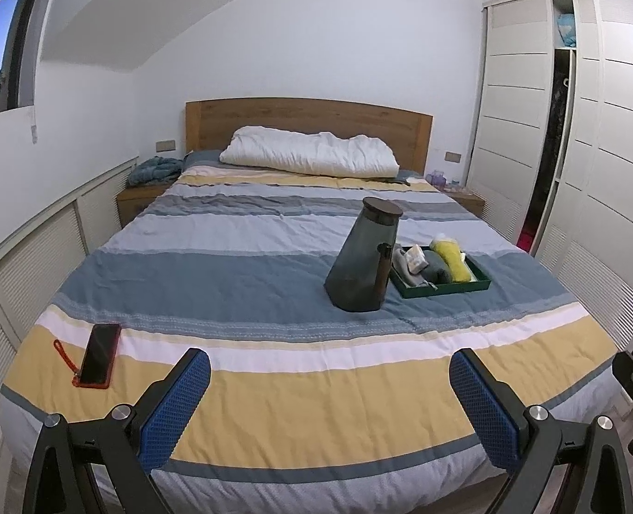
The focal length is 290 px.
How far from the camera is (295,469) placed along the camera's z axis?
307 millimetres

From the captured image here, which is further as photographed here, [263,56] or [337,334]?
[263,56]

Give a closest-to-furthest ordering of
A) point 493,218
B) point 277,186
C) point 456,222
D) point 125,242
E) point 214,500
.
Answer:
point 214,500 → point 125,242 → point 456,222 → point 277,186 → point 493,218

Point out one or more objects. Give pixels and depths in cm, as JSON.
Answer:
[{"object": "red case", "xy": [100, 355], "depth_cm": 40.1}, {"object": "yellow rolled cloth", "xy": [454, 260], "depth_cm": 74.1}, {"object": "dark grey jug", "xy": [365, 259], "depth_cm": 56.6}, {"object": "white pillow", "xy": [308, 151], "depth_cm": 156.4}, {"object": "dark green tray", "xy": [460, 288], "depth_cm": 68.3}, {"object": "small white packet", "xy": [416, 258], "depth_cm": 73.6}]

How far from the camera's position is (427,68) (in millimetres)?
1751

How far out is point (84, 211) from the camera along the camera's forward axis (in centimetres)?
122.0

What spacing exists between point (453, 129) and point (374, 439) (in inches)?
92.92

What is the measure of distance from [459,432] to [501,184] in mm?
2035

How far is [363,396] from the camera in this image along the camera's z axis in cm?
41.3

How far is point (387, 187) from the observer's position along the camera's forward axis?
1573 mm

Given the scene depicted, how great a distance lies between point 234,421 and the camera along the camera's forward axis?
358 mm

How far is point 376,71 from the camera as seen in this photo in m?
1.744

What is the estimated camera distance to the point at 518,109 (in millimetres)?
1493

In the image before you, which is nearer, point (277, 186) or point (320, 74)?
point (277, 186)

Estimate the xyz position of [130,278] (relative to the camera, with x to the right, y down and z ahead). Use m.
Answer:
(-0.481, 0.049, 0.626)

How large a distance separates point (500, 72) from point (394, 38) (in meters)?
0.893

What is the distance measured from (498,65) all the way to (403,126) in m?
1.061

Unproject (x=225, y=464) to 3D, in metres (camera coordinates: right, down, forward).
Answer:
(-0.127, 0.278, 0.299)
